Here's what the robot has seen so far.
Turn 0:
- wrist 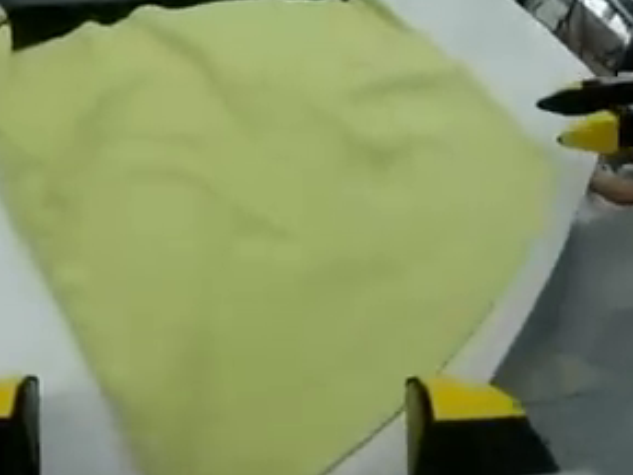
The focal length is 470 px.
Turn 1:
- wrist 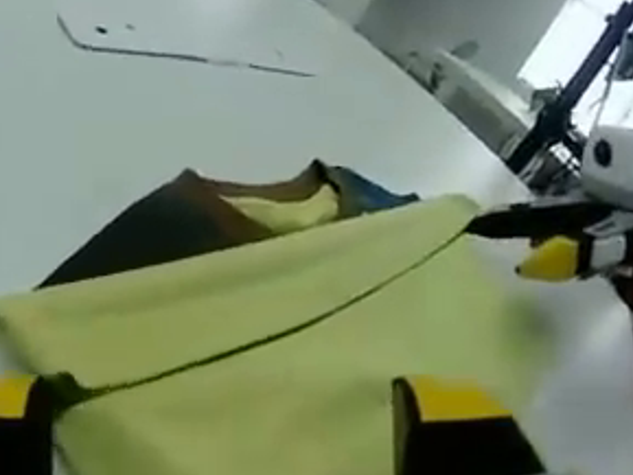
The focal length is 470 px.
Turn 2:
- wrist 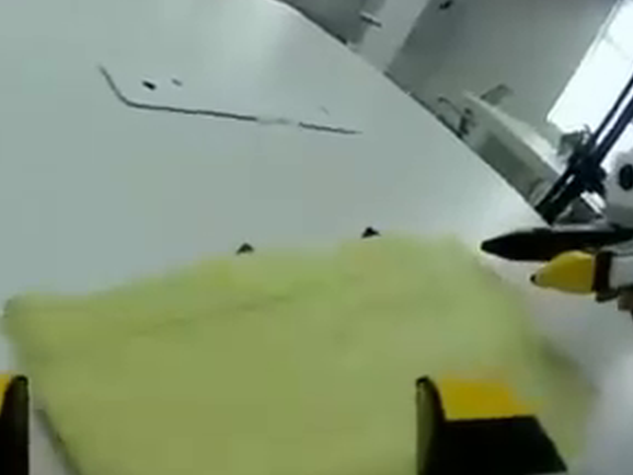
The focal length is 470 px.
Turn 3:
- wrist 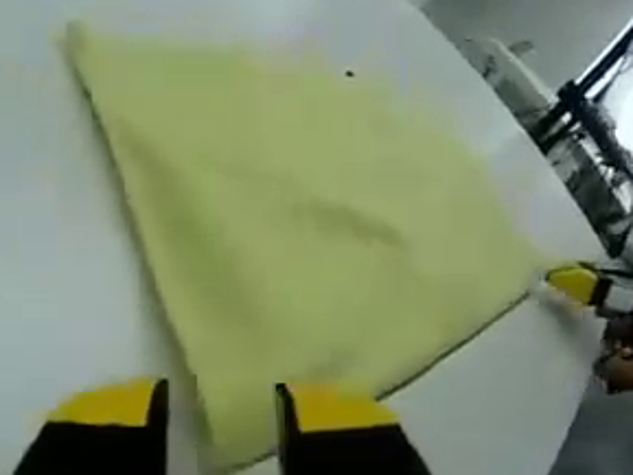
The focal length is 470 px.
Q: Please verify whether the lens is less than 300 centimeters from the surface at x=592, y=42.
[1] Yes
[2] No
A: 2
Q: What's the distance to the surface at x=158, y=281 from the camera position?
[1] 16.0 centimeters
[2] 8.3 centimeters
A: 1
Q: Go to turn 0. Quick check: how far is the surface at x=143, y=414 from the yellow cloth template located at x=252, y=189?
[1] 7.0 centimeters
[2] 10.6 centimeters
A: 2
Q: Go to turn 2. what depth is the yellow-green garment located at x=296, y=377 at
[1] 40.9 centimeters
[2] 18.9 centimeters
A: 2
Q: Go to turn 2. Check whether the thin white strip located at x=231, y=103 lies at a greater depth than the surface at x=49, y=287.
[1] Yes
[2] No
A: 1
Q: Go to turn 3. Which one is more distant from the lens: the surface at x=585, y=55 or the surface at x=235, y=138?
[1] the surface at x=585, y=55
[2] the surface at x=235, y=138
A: 1
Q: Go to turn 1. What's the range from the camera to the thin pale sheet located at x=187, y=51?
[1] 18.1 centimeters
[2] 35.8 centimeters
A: 2
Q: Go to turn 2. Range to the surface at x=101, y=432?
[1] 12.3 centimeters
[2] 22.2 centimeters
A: 1
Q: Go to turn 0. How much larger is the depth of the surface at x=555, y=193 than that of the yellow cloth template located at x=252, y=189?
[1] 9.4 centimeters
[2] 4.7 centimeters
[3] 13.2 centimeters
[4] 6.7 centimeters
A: 3
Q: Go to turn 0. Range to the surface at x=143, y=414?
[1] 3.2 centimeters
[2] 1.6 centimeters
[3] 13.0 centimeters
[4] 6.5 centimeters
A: 3
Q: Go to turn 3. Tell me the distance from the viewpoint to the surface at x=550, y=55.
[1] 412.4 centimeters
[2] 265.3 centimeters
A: 1
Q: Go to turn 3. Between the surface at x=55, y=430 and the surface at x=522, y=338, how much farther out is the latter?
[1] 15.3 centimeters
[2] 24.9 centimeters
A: 2
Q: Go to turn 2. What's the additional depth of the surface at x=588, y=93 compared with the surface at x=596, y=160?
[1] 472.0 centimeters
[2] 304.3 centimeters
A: 2
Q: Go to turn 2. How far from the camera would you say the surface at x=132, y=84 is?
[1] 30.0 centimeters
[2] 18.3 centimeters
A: 1
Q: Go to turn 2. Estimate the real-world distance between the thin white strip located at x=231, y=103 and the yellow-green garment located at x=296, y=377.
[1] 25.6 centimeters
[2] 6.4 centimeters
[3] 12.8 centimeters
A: 1
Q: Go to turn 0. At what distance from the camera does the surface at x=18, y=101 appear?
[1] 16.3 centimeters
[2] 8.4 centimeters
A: 1
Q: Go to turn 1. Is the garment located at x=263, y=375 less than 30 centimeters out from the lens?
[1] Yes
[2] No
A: 1
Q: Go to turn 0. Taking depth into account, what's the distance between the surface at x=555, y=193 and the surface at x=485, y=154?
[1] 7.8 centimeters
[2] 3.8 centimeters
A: 1
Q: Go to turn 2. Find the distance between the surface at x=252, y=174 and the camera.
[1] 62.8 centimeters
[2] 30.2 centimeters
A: 2
